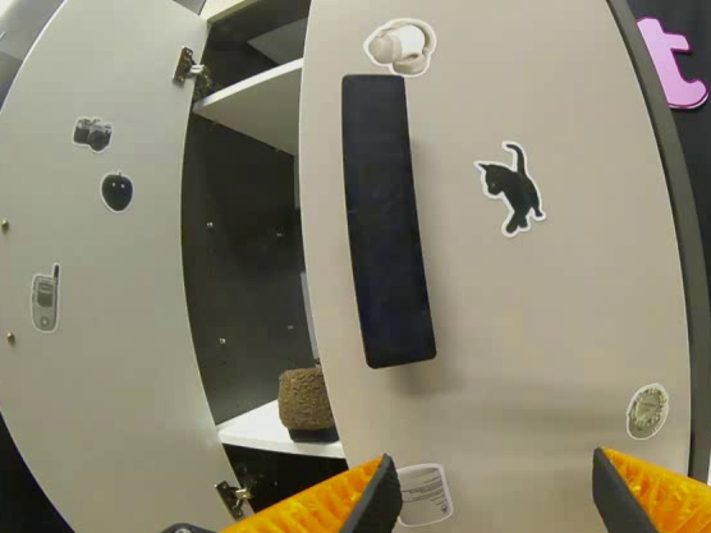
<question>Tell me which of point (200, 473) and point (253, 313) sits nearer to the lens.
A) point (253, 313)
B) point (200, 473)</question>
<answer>B)</answer>
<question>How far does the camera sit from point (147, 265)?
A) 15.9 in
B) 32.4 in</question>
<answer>A)</answer>
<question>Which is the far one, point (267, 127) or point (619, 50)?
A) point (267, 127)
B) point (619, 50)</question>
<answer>A)</answer>
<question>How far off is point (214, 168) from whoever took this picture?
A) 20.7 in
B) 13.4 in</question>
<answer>A)</answer>
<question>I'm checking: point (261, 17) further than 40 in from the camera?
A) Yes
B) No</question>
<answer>B)</answer>
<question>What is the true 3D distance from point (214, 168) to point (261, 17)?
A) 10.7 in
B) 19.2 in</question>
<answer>A)</answer>
